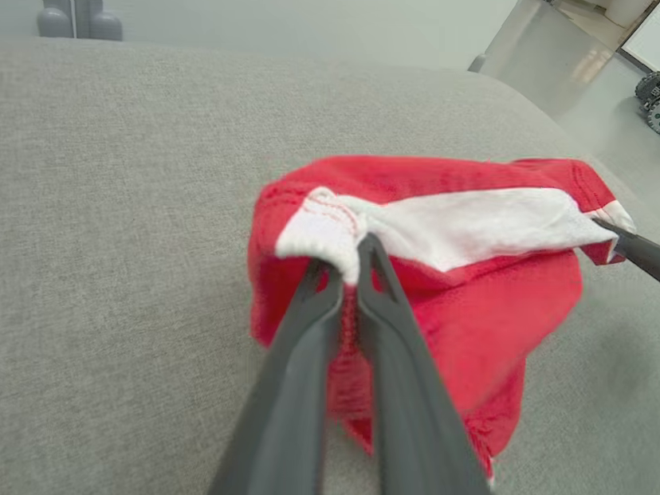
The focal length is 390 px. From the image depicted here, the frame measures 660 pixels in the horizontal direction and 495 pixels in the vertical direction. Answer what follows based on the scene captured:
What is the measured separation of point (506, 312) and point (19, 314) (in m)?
0.21

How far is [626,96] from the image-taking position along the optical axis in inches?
95.49

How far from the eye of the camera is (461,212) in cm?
17.9

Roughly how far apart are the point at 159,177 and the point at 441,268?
0.17 m

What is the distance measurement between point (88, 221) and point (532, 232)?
230 millimetres

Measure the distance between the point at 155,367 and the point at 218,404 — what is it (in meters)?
0.03

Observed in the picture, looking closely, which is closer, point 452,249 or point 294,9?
point 452,249

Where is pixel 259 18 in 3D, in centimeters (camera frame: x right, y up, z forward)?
(-12.7, 41.2, 67.9)

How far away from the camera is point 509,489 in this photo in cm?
20.5

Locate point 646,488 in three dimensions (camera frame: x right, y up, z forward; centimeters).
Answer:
(20.3, -15.5, 24.5)

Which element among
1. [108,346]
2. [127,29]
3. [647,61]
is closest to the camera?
[108,346]

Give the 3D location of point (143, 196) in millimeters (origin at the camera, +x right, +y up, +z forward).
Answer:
(-105, 29, 221)

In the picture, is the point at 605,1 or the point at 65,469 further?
the point at 605,1

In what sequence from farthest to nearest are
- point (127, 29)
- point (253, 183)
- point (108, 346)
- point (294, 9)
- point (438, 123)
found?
1. point (294, 9)
2. point (127, 29)
3. point (438, 123)
4. point (253, 183)
5. point (108, 346)

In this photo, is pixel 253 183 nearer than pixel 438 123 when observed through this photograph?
Yes

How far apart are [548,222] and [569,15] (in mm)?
4487

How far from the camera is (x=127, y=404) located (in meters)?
0.16

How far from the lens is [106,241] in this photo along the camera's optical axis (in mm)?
198

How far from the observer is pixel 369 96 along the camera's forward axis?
1.292ft

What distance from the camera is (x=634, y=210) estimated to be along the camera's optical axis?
468mm

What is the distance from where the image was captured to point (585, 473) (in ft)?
0.76

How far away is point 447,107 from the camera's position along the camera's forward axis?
444mm

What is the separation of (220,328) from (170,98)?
7.34 inches
